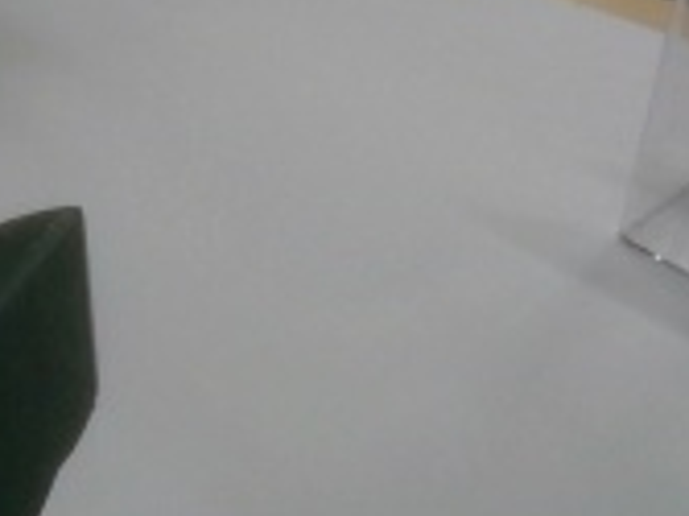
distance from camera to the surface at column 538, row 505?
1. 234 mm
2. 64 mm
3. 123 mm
1

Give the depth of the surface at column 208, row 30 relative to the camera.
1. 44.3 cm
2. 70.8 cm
1

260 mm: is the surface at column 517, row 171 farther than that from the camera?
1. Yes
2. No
1

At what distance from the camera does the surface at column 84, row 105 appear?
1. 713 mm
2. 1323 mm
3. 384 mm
3

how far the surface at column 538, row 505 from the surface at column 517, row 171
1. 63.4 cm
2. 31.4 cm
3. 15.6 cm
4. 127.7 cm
3

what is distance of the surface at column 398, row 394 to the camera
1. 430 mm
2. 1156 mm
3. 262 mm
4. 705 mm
3

